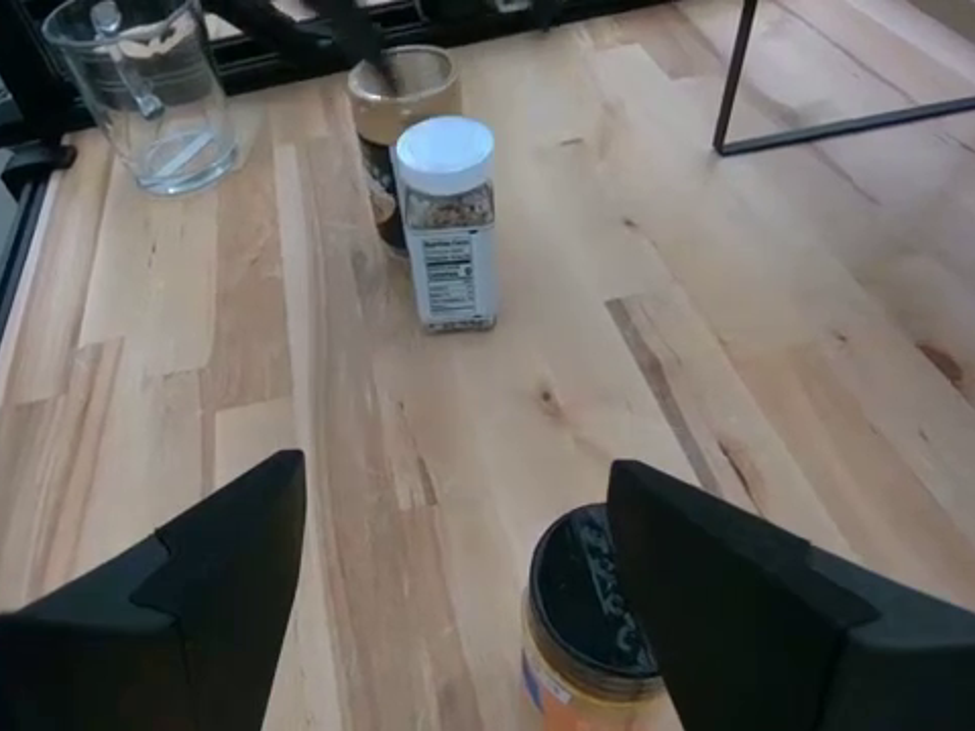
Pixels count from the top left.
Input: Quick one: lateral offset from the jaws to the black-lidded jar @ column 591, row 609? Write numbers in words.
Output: right four centimetres
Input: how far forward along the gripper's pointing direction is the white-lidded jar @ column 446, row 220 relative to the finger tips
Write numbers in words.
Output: twenty-two centimetres
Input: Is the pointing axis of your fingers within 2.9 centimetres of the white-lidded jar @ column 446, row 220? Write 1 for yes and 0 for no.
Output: 1
